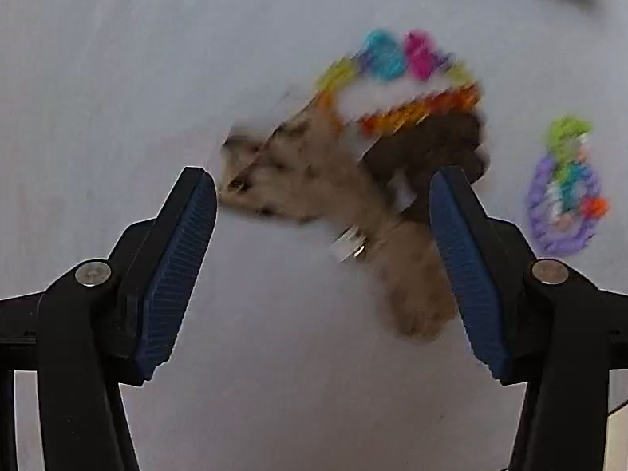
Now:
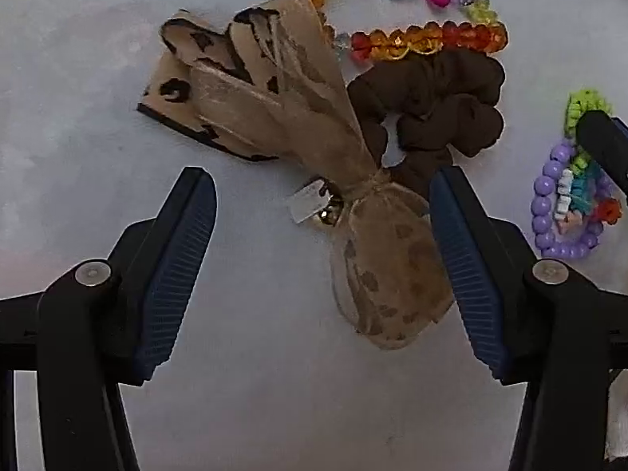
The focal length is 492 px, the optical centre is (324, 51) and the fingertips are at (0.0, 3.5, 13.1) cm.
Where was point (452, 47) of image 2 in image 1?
[436, 112]
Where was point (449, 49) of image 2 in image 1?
[434, 114]
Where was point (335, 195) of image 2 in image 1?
[366, 236]
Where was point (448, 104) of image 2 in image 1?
[439, 157]
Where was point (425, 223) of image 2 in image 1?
[431, 239]
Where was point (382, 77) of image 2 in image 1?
[384, 150]
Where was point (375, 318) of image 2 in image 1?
[407, 322]
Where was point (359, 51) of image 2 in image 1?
[363, 133]
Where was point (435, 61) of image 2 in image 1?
[423, 127]
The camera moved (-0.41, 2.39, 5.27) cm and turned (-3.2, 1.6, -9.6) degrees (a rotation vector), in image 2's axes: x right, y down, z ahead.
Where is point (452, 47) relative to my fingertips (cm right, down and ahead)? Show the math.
Match in image 1: (436, 112)
Lens distortion: small
Without the rotation = (436, 112) rotated by (3.2, -1.6, 9.6) degrees = (412, 101)
Disparity in y = 101 - 47 = 54 px
Pixels from centre = 101 - 51 = 50 px
Depth = (focal length · move down - pixels from centre · move ahead) / disparity = (492 · 2.39 - 50 · 5.27) / 54 = (1175.88 - 263.5) / 54 = 912.38 / 54 = 16.9 cm
Right of the camera = (x - centre x) · depth / focal length = (452 - 324) · 16.9 / 492 = 4.4 cm
Down from the camera = (y - centre y) · depth / focal length = (47 - 51) · 16.9 / 492 = -0.1 cm
From the fingertips = (right, down, depth) - fingertips = (4.4, -0.1, 16.9) - (0.0, 3.5, 13.1) = (4.4, -3.6, 3.8) cm
Would closing now pinch that exact spot? no
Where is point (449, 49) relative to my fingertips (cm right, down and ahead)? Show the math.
Match in image 1: (434, 114)
Lens distortion: small
Without the rotation = (434, 114) rotated by (3.2, -1.6, 9.6) degrees = (409, 102)
Disparity in y = 102 - 49 = 53 px
Pixels from centre = 102 - 51 = 51 px
Depth = (focal length · move down - pixels from centre · move ahead) / disparity = (492 · 2.39 - 51 · 5.27) / 53 = (1175.88 - 268.77) / 53 = 907.11 / 53 = 17.1 cm
Right of the camera = (x - centre x) · depth / focal length = (449 - 324) · 17.1 / 492 = 4.3 cm
Down from the camera = (y - centre y) · depth / focal length = (49 - 51) · 17.1 / 492 = -0.1 cm
From the fingertips = (right, down, depth) - fingertips = (4.3, -0.1, 17.1) - (0.0, 3.5, 13.1) = (4.3, -3.6, 4.0) cm
Would closing now pinch that exact spot? no
